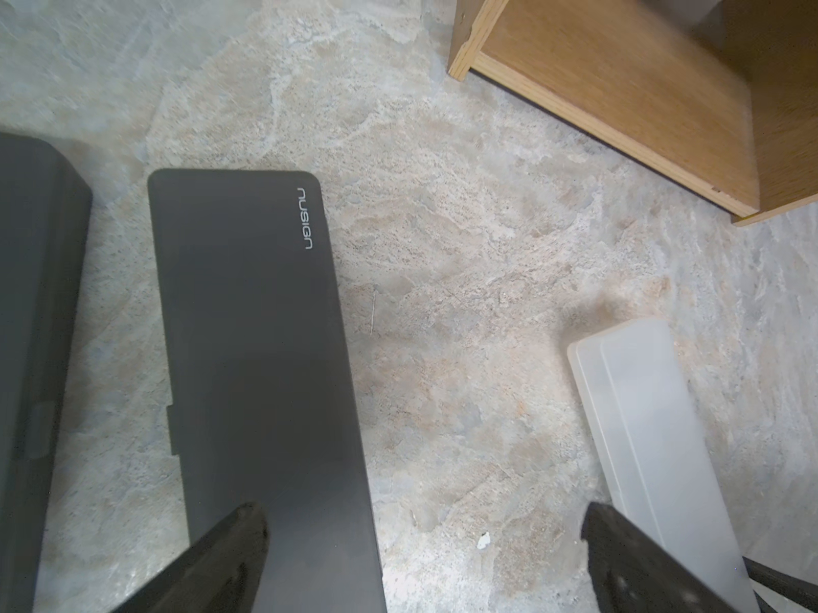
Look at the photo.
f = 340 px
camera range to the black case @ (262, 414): 0.138 meters.
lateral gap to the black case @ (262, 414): Left 0.067 meters.
